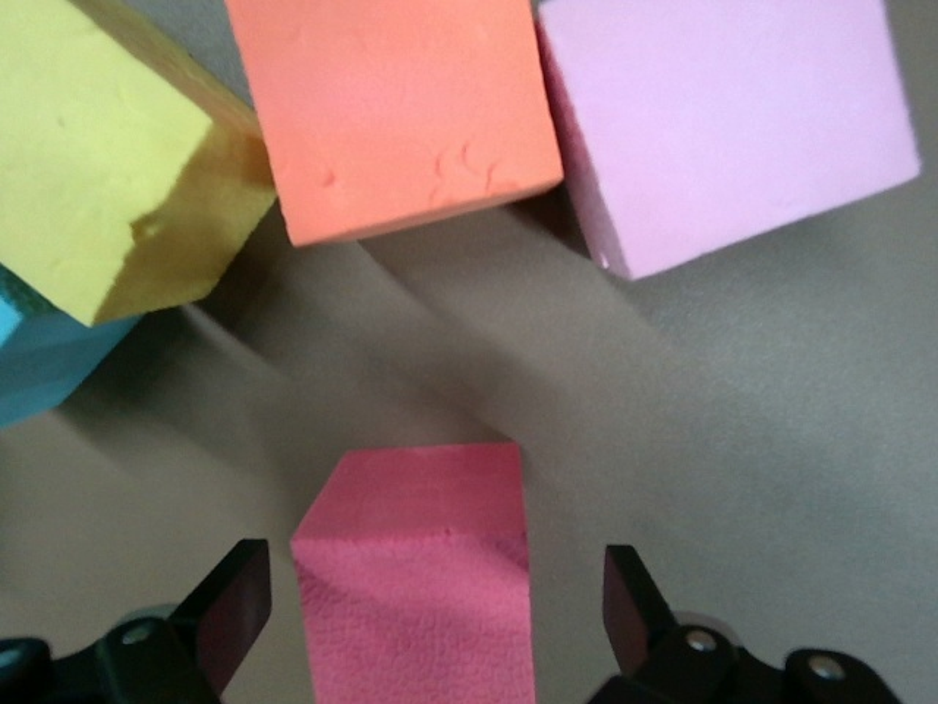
Operator: lateral delta fingertips to the red block at column 418, row 572
Robot: 3 mm left
Operator: For a straight-on approach to the orange block at column 396, row 110, what lateral and vertical repositioning does the gripper need first?
[1] 6 mm left and 118 mm down
[2] 6 mm left and 118 mm up
Robot: 2
Operator: How far is the light blue block at column 37, row 367 laterally from where the fingertips are?
[1] 114 mm right
[2] 114 mm left
Robot: 2
Operator: How far is the pink block at column 724, row 125 from the fingertips, broken down into sideways, up-down and forward-back?
[1] 61 mm left, 113 mm down and 40 mm back
[2] 61 mm right, 113 mm down and 40 mm back
[3] 61 mm right, 113 mm up and 40 mm back
[4] 61 mm left, 113 mm up and 40 mm back
Robot: 3
Operator: i need the depth for the red block at column 418, row 572
[1] 93 mm
[2] 142 mm
Robot: 2
Operator: How far into the scene is the light blue block at column 37, row 367, counting from the camera?
[1] 297 mm
[2] 161 mm
Robot: 2
